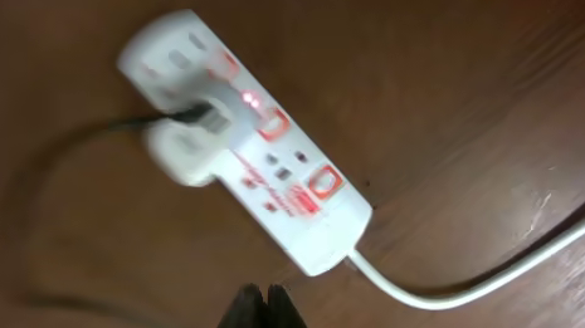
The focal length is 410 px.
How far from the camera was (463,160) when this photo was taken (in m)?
0.307

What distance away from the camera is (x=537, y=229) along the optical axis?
0.307m

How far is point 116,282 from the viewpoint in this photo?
328mm

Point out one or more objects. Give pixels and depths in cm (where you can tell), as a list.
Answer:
- socket (295, 200): 28.8 cm
- red light (248, 98)

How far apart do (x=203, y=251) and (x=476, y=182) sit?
0.213 meters

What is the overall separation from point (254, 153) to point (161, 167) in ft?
0.281

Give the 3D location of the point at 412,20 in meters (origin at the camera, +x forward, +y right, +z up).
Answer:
(0.303, 0.087, 0.105)

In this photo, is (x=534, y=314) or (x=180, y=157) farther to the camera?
(x=534, y=314)

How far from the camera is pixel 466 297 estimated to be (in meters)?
0.310

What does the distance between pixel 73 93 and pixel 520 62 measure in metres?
0.343

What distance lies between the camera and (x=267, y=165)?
0.287m

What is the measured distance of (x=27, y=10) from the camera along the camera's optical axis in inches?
12.52

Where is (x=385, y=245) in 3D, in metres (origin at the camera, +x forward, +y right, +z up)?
(0.313, 0.069, -0.061)

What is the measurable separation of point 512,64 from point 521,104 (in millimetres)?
30

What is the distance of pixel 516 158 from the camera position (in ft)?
1.000

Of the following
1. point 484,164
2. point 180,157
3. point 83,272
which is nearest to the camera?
point 180,157

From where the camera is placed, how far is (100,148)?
1.055 ft

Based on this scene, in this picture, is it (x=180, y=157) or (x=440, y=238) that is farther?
(x=440, y=238)
